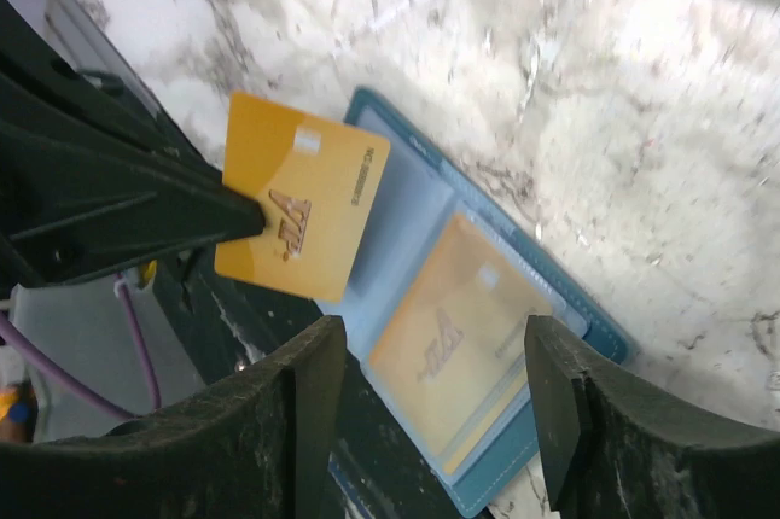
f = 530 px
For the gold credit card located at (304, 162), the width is 0.053 meters.
